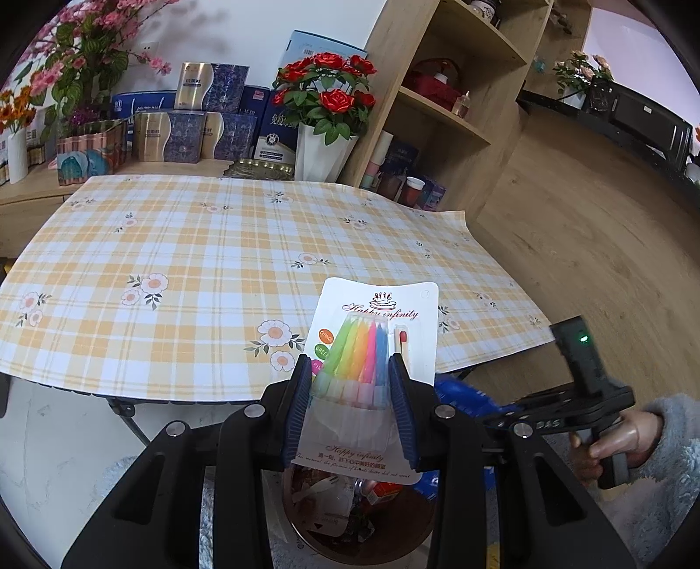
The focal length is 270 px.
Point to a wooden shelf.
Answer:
[442, 105]

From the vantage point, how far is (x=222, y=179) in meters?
0.557

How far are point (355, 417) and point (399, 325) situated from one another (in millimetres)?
60

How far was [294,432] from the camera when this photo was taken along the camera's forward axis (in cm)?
8.1

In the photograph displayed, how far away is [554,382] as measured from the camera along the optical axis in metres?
0.638

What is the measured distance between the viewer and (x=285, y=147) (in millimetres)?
835

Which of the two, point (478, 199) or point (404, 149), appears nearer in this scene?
point (478, 199)

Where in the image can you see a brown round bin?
(333, 547)

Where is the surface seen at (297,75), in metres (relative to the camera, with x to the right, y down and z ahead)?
(-0.123, -0.524, 0.492)

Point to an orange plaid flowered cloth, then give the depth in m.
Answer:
(197, 272), 0.322 m

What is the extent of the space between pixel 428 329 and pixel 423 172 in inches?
43.28

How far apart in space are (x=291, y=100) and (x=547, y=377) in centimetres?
111.9

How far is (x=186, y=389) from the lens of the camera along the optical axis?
0.208 m

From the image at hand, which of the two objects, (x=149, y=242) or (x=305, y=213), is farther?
(x=305, y=213)

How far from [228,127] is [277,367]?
0.781 metres

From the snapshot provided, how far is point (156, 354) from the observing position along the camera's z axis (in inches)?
8.57

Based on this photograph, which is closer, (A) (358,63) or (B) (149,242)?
(B) (149,242)

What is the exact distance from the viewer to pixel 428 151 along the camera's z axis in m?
1.033

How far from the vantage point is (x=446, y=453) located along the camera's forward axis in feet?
0.211

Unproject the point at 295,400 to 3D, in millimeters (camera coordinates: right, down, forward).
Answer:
(-19, 39, 90)
